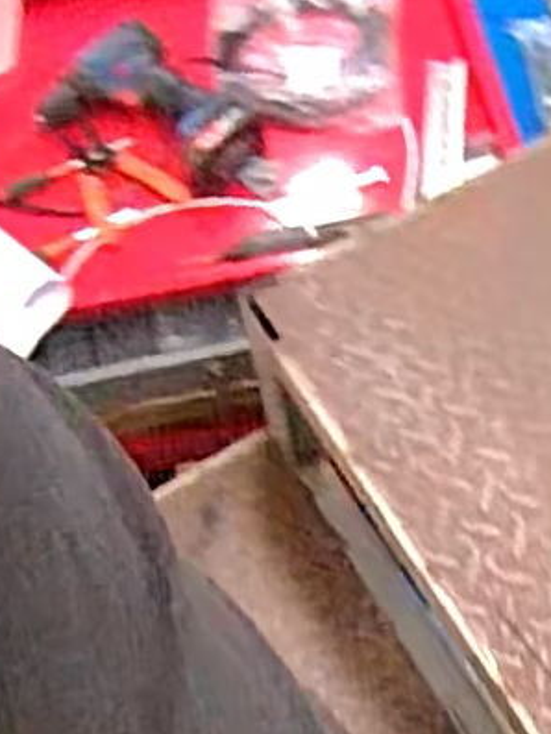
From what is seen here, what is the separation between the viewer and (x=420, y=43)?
1.315 m

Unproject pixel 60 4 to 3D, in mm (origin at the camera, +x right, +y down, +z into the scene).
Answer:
(-247, -421, 1358)

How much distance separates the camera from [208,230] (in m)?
1.218

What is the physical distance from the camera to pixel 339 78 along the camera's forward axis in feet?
4.117

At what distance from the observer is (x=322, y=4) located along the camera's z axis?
4.286 feet

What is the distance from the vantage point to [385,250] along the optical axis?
98.2cm

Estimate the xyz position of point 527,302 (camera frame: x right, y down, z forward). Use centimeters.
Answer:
(21.4, -5.5, 94.8)

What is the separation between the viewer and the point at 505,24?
91.45 inches

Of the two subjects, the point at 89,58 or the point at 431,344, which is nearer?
the point at 431,344

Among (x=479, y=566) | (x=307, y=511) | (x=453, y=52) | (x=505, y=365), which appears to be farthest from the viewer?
(x=453, y=52)

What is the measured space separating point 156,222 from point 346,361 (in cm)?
40.4

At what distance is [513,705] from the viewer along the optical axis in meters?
0.808

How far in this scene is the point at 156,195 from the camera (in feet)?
4.056

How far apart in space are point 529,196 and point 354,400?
255 millimetres

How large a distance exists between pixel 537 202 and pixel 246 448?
41.0 centimetres

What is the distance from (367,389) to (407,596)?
0.311 metres

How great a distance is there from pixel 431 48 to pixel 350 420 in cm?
60.6

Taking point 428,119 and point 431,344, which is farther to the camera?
point 428,119

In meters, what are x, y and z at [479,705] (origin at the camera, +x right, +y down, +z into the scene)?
(0.196, 0.325, 1.079)

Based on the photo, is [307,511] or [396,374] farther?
[307,511]

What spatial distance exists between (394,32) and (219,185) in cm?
27.3

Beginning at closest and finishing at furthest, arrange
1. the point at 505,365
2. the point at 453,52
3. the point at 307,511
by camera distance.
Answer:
the point at 505,365
the point at 307,511
the point at 453,52

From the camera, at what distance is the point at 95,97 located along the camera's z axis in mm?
1253
